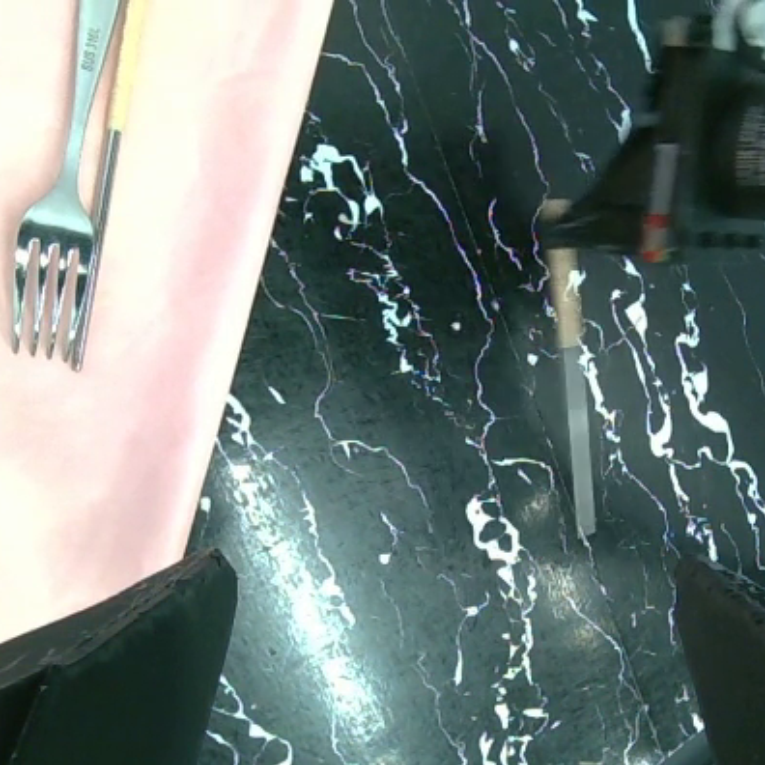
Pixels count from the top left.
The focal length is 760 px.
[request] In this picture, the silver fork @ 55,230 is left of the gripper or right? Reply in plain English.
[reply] To bring the tool in line with the silver fork @ 55,230, nudge it left.
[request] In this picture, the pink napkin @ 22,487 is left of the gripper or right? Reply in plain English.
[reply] To bring the tool in line with the pink napkin @ 22,487, nudge it left.
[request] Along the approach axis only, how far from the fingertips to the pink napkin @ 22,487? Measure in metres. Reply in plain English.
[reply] Looking down the gripper's axis, the fingertips are behind the pink napkin @ 22,487 by 0.108 metres.
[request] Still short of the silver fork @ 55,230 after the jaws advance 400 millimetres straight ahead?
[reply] Nope
